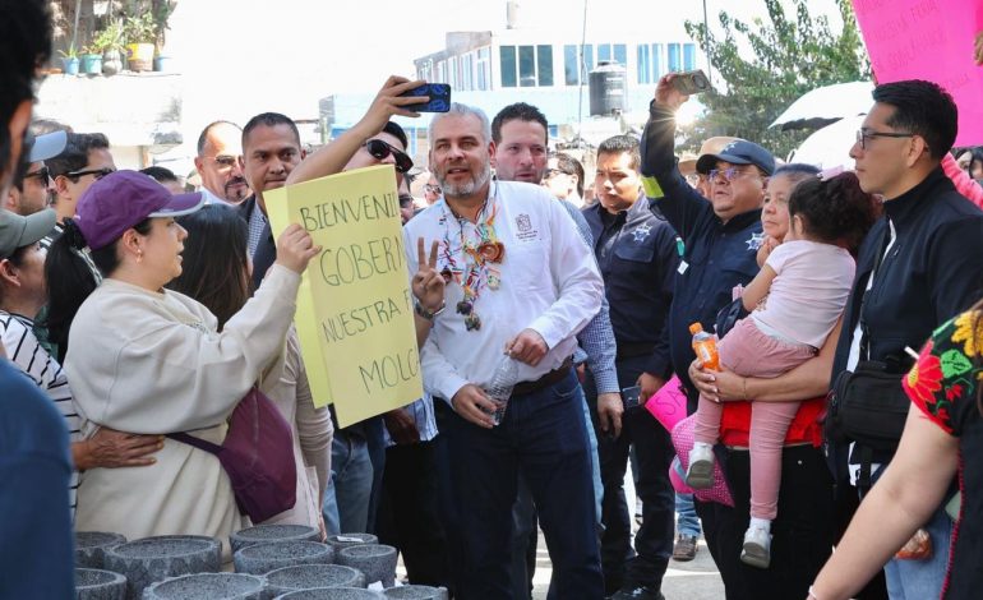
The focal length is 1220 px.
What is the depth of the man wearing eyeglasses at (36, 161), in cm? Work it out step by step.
Edge pixels: (50, 132), (23, 215)
Actual size: about 34.2 cm
Size in the image = sqrt((50 - 23)^2 + (215 - 132)^2) = 87 px
Distance from the camera = focal length * actual size / size in the image = 1220 * 34.2 / 87 = 479.6 cm
